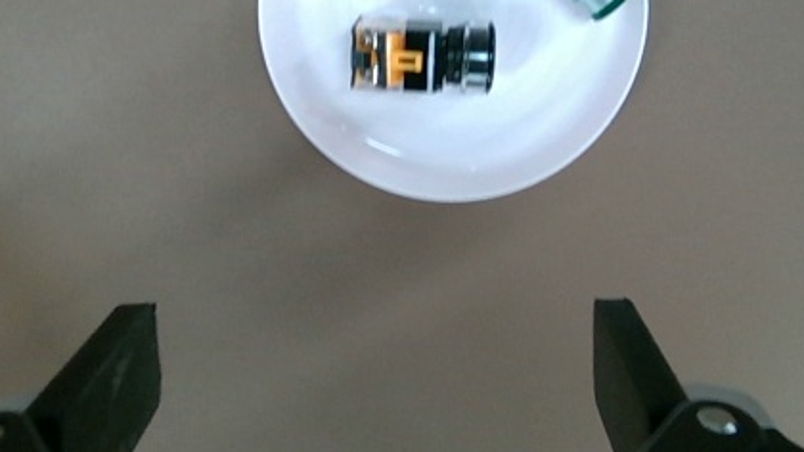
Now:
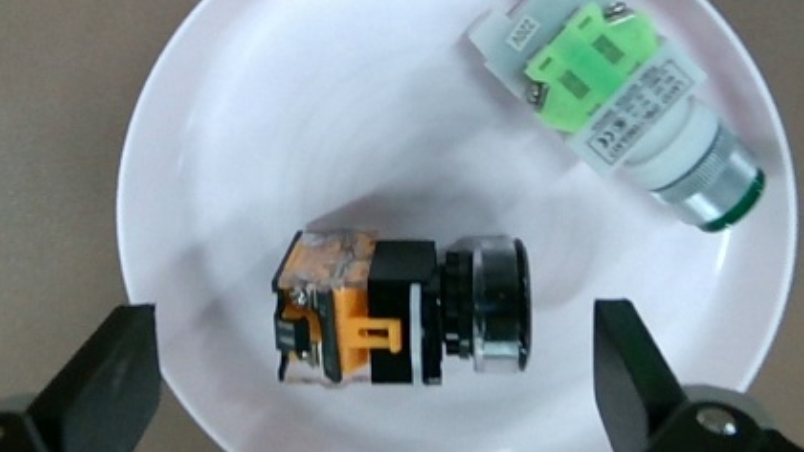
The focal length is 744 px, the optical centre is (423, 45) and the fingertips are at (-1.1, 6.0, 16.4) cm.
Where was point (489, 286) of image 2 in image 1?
[472, 43]
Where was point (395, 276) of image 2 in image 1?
[421, 29]
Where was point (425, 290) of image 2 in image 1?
[438, 36]
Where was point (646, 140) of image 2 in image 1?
out of view
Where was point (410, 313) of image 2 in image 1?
[428, 48]
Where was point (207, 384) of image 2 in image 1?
[300, 101]
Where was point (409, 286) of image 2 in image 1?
[429, 33]
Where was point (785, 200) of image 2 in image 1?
[642, 6]
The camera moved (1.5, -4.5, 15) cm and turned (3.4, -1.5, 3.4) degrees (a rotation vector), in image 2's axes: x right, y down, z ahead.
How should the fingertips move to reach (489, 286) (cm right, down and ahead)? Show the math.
Match in image 1: (472, 43)
Lens distortion: small
With the camera's turn undone = (472, 43) rotated by (-3.4, 1.5, -3.4) degrees = (493, 84)
Shift in y = 84 - 286 = -202 px
Pixels from centre = 84 - 45 = 39 px
Depth = (focal length * move down - pixels from centre * move ahead) / shift = (744 * (-4.5) - 39 * 15) / (-202) = (-3348 - 585) / (-202) = -3933 / (-202) = 19.5 cm
Right of the camera = (x - centre x) * depth / focal length = (489 - 423) * 19.5 / 744 = 1.7 cm
Down from the camera = (y - centre y) * depth / focal length = (286 - 45) * 19.5 / 744 = 6.3 cm
From the fingertips = (right, down, depth) - fingertips = (1.7, 6.3, 19.5) - (-1.1, 6.0, 16.4) = (2.8, 0.3, 3.1) cm
Between the fingers? no
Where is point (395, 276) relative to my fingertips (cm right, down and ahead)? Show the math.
Match in image 1: (421, 29)
Lens distortion: small
With the camera's turn undone = (421, 29) rotated by (-3.4, 1.5, -3.4) degrees = (441, 73)
Shift in y = 73 - 276 = -203 px
Pixels from centre = 73 - 45 = 28 px
Depth = (focal length * move down - pixels from centre * move ahead) / shift = (744 * (-4.5) - 28 * 15) / (-203) = (-3348 - 420) / (-203) = -3768 / (-203) = 18.6 cm
Right of the camera = (x - centre x) * depth / focal length = (395 - 423) * 18.6 / 744 = -0.7 cm
Down from the camera = (y - centre y) * depth / focal length = (276 - 45) * 18.6 / 744 = 5.8 cm
From the fingertips = (right, down, depth) - fingertips = (-0.7, 5.8, 18.6) - (-1.1, 6.0, 16.4) = (0.4, -0.2, 2.2) cm
Between the fingers? no
